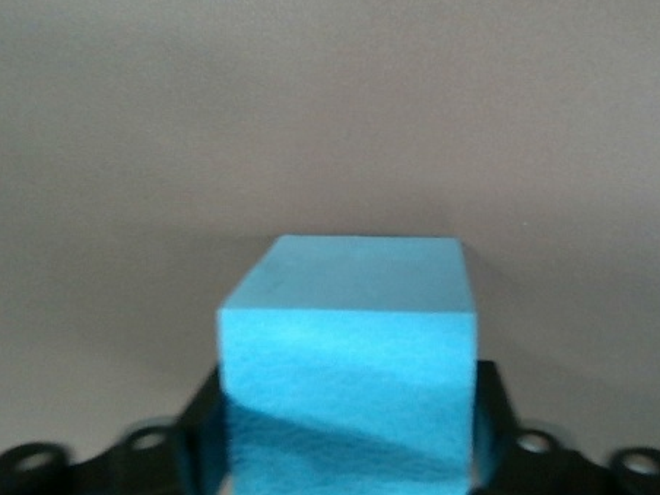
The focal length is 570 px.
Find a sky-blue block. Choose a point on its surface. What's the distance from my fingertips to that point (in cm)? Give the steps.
Where the fingertips would meet: at (362, 386), depth: about 16.4 cm
Sky-blue block: at (348, 332), depth: about 12.4 cm
Forward = object depth - fingertip depth = 12.4 - 16.4 = -4.0 cm
Right of the fingertips: about 0.0 cm
Down from the fingertips: about -2.6 cm
Distance = sqrt(forward^2 + right^2 + down^2) = sqrt((-4.0)^2 + 0.0^2 + (-2.6)^2) = 4.8 cm
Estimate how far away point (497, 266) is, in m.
0.18
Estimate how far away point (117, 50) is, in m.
0.17
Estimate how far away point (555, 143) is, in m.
0.18
